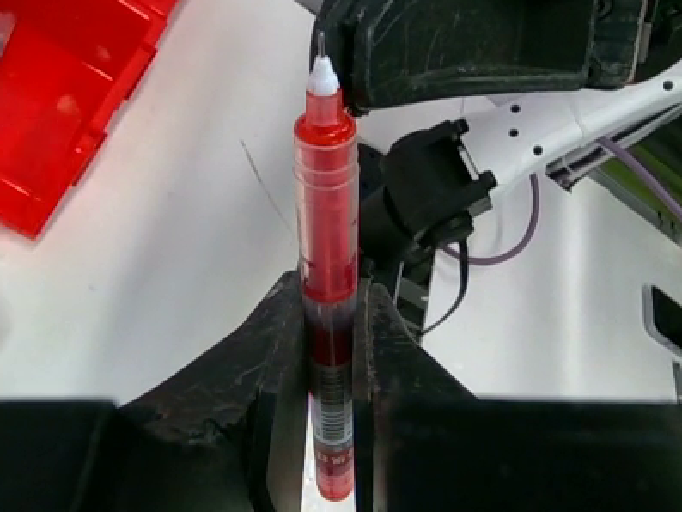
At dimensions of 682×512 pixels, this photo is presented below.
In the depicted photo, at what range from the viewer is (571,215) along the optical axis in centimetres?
84.4

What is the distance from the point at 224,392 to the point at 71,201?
0.43m

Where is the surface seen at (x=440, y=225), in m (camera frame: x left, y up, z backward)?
(-0.076, 0.023, -0.513)

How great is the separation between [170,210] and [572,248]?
1.669ft

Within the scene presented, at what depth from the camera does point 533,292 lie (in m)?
0.73

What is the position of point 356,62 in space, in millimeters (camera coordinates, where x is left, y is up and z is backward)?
(-2, 29, -99)

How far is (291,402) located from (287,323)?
33 millimetres

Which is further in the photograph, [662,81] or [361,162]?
[361,162]

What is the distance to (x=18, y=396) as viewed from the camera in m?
0.41

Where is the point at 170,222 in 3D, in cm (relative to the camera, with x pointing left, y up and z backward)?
(12.9, 2.6, -51.8)

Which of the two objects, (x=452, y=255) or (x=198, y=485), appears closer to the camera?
(x=198, y=485)

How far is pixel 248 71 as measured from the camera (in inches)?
24.84

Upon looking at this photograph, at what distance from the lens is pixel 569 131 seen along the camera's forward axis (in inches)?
18.85

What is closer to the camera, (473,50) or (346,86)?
(346,86)

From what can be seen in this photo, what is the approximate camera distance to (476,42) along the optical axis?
0.13m

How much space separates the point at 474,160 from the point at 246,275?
0.20 m

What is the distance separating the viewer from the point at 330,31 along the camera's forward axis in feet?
0.33

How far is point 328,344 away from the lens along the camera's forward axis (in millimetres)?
123

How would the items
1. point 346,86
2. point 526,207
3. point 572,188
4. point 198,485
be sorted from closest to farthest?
1. point 198,485
2. point 346,86
3. point 526,207
4. point 572,188

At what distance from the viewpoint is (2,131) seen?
0.47 meters

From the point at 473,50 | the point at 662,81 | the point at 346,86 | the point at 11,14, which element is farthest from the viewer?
the point at 11,14

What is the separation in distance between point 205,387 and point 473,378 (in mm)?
569

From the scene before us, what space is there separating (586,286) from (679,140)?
303.9cm
